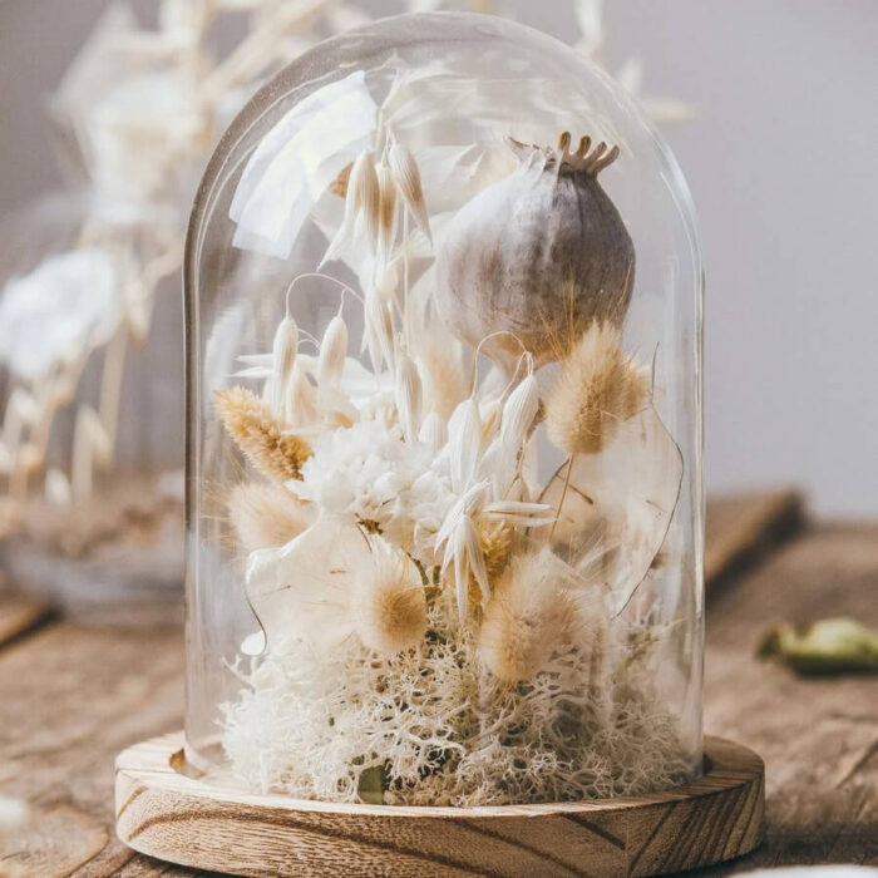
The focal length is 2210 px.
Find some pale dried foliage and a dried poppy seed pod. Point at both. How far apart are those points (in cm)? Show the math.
Pale dried foliage: at (453, 725), depth: about 45.8 cm
Dried poppy seed pod: at (537, 253), depth: about 46.0 cm
Difference across the image: about 10.0 cm
Depth difference = 46.0 - 45.8 = 0.2 cm
Distance = sqrt(difference across the image^2 + depth difference^2) = sqrt(10.0^2 + 0.2^2) = 10.0 cm
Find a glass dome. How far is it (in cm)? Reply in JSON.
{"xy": [443, 428], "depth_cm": 46.6}
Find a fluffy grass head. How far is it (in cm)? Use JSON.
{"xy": [526, 620], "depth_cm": 45.2}
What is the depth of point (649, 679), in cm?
48.5
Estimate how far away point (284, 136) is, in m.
0.507
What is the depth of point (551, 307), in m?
0.463
